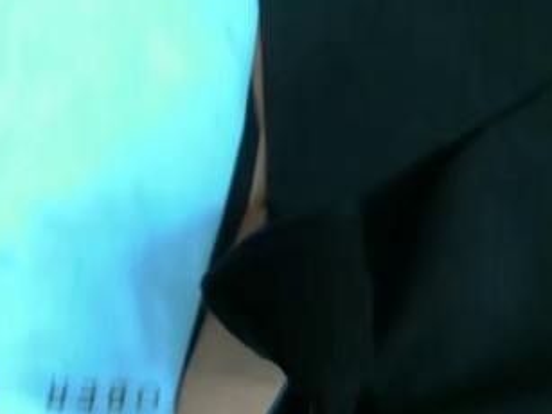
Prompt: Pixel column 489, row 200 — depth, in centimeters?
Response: 35.3cm

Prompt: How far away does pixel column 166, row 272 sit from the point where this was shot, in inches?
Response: 14.6in

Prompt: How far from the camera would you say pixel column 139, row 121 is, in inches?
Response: 14.4in

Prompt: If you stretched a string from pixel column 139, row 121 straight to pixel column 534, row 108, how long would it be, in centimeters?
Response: 24.8cm

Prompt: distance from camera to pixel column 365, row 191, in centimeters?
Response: 36.3cm

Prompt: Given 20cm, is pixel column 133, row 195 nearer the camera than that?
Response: No

